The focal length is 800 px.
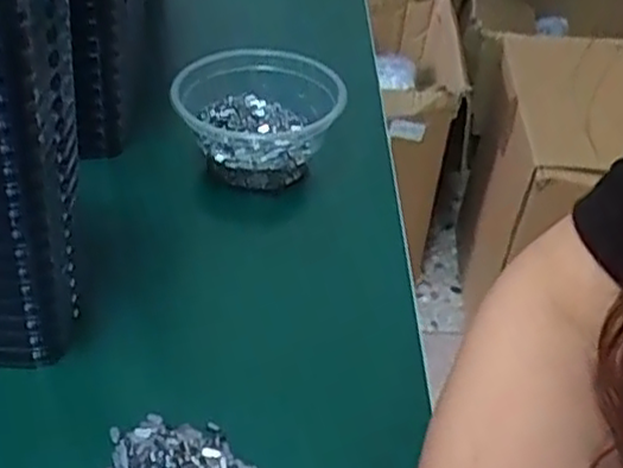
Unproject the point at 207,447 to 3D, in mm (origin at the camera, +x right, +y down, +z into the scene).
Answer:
(-48, 98, 365)

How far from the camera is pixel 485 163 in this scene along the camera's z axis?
166.8cm

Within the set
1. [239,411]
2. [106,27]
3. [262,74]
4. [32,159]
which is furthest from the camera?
[239,411]

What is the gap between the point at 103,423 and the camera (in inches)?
23.05

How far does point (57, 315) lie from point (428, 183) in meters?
1.181

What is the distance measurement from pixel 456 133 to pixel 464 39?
0.280 m

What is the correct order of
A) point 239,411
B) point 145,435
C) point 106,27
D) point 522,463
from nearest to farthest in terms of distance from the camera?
point 522,463, point 145,435, point 106,27, point 239,411

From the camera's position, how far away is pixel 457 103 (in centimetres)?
141.2

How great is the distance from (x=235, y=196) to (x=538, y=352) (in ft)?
0.924

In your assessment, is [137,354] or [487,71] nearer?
[137,354]

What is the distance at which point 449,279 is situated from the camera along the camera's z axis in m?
1.694

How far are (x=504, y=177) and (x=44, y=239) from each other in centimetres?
119.8

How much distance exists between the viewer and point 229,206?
533 mm

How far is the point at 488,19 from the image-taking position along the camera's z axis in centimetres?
191.4

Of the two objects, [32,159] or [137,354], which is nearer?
[32,159]

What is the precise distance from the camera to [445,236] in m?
1.756

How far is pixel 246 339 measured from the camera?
24.71 inches

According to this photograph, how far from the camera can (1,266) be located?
0.356 m

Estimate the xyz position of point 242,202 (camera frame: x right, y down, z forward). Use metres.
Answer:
(-0.046, -0.021, 0.534)

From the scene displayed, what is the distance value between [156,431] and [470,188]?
1.409 m

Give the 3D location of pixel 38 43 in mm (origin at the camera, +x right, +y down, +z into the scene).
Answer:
(-110, -77, 317)

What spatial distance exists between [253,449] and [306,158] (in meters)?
0.263

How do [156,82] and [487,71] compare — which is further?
[487,71]
